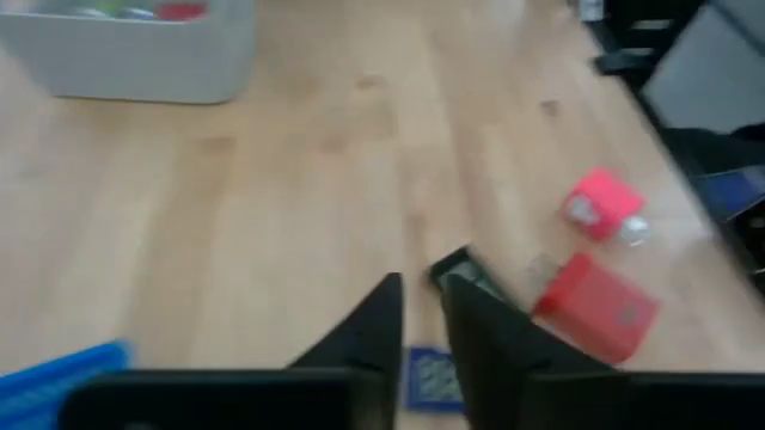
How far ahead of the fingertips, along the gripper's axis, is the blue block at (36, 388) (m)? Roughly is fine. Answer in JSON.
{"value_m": 0.05}
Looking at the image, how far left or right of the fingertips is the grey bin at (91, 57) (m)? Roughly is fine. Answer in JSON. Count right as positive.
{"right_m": -0.25}
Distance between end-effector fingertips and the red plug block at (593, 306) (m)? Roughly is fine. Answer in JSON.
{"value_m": 0.17}
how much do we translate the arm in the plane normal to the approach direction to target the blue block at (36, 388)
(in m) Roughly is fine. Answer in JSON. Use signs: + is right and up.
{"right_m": -0.18, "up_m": -0.08}
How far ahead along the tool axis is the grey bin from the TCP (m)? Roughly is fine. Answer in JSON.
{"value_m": 0.24}
